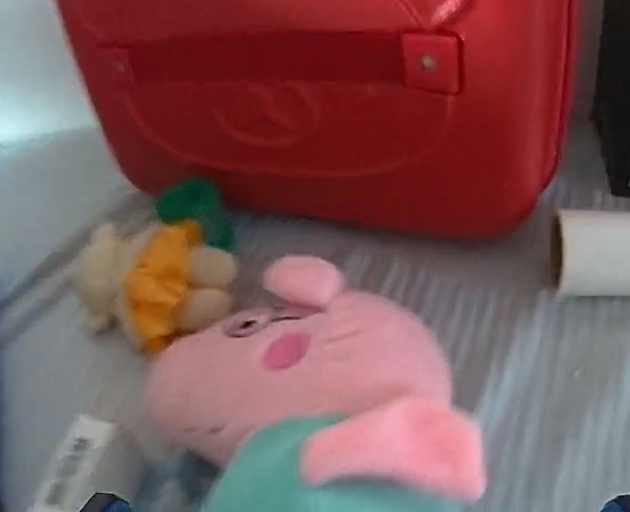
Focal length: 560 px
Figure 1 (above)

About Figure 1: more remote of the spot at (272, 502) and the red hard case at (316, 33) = The red hard case at (316, 33)
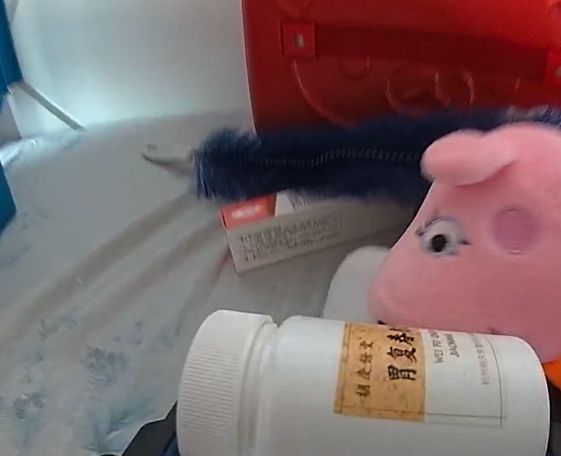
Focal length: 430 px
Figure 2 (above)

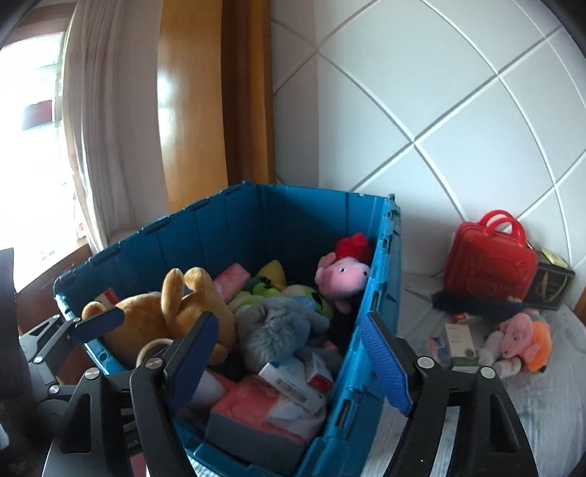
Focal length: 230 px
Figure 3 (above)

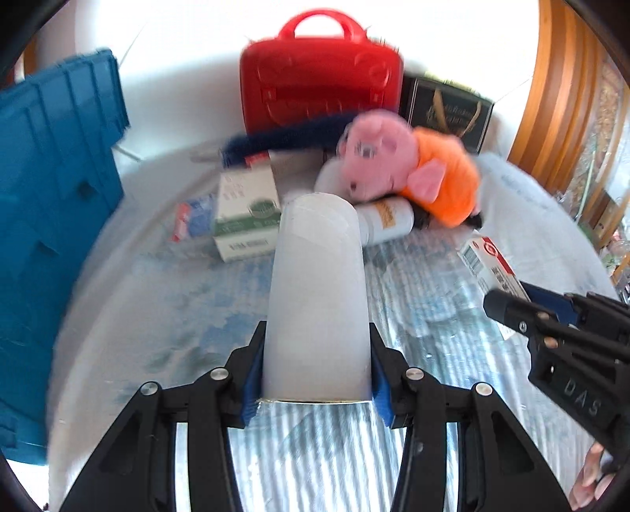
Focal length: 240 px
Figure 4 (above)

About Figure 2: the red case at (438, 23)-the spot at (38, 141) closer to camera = The red case at (438, 23)
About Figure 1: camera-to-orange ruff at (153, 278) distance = 296 millimeters
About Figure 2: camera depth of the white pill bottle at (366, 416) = 80 millimeters
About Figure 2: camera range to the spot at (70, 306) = 275 millimeters
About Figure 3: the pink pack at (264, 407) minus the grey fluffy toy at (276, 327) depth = -60 millimeters
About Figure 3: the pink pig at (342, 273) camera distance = 422 millimeters
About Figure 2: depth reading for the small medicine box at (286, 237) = 280 millimeters
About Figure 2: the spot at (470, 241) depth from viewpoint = 136 millimeters
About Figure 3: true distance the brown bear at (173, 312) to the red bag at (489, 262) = 712 millimeters
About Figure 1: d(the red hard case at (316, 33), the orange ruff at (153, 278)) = 153 millimeters
